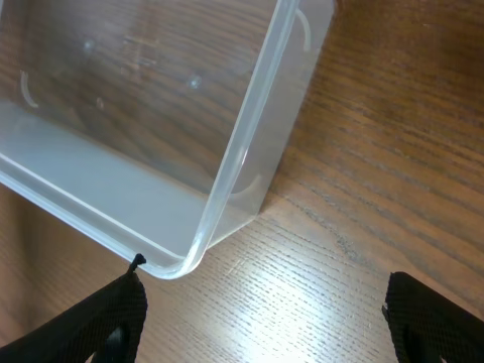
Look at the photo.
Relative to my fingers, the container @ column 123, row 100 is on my left.
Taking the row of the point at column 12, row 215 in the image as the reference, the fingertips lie below it.
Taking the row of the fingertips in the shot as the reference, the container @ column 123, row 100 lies above it.
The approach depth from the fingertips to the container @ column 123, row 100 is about 211 millimetres.
